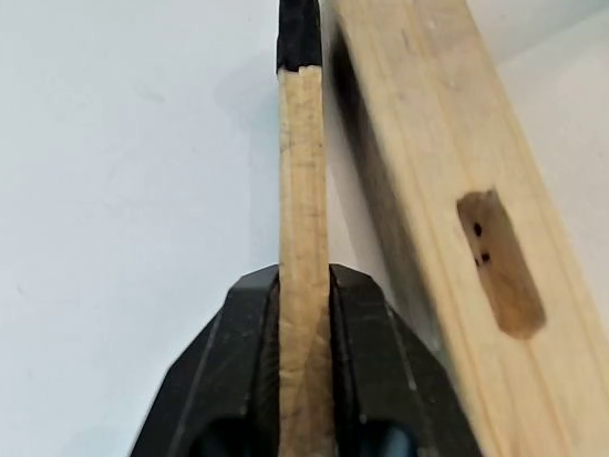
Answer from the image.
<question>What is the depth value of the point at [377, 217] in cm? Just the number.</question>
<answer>10.3</answer>
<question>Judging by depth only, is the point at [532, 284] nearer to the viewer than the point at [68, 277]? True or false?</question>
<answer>True</answer>
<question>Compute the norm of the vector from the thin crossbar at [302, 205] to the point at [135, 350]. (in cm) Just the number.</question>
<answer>6.3</answer>
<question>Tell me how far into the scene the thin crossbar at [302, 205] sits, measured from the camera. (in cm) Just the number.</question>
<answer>8.2</answer>
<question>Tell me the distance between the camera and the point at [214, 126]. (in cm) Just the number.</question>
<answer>11.5</answer>
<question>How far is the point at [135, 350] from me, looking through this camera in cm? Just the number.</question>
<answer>9.3</answer>
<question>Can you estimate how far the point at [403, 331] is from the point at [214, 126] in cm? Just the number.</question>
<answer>8.9</answer>
